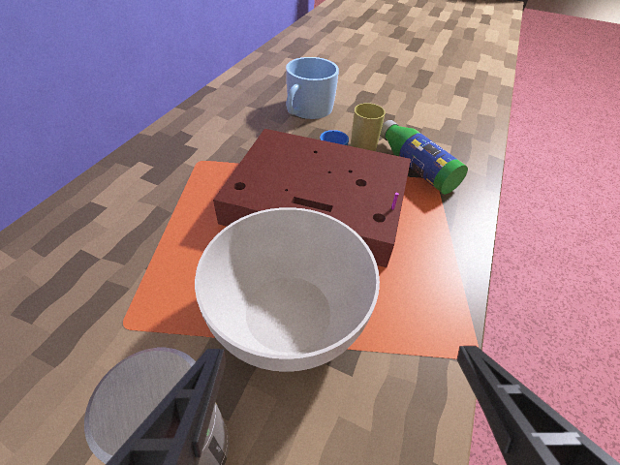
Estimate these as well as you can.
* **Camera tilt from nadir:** 42°
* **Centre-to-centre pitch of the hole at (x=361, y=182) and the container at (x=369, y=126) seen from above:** 5.6 inches
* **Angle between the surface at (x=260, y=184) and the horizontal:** 0°
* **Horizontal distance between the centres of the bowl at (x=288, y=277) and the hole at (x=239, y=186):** 6.5 inches
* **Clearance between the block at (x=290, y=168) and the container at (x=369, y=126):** 1.7 inches
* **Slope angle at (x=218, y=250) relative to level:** 85°
